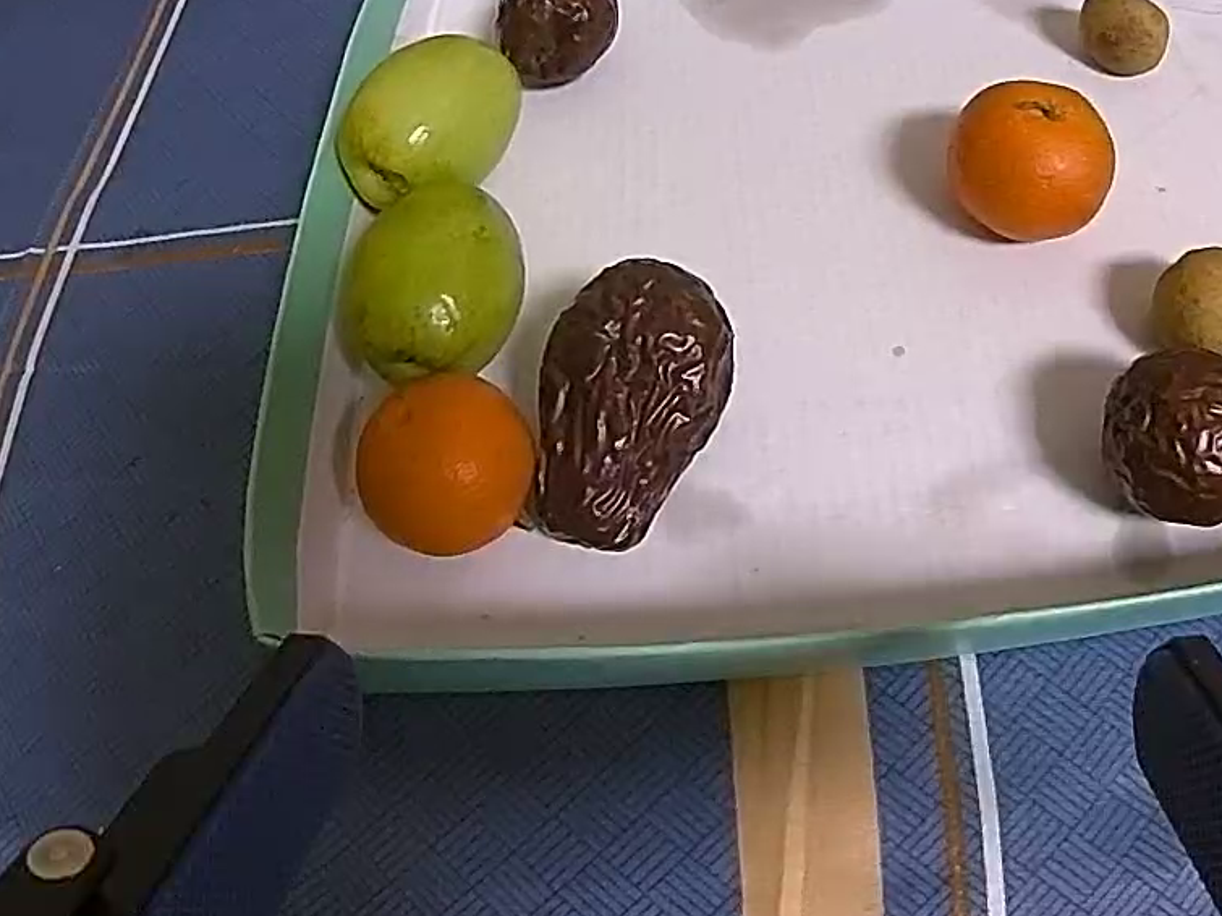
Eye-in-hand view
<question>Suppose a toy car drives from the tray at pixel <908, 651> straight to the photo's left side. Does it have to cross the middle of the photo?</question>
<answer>Yes</answer>
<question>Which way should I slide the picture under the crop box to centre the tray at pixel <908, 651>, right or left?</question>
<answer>Left</answer>
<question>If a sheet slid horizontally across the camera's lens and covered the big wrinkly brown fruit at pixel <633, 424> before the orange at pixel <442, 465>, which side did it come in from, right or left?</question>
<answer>Right</answer>
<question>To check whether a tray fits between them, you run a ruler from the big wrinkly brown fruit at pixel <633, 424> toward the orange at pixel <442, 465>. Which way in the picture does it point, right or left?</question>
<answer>Left</answer>
